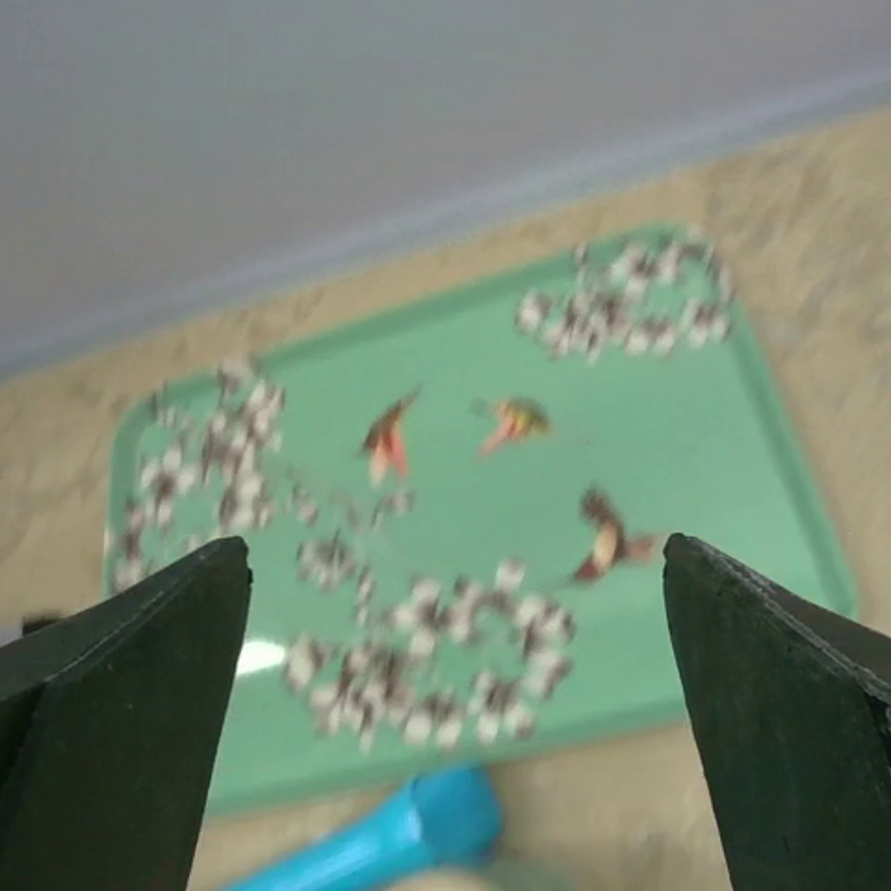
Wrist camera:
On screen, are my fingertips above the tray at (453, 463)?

No.

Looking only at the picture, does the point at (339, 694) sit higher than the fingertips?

No.

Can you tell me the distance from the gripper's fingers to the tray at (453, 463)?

About 36.8 centimetres.

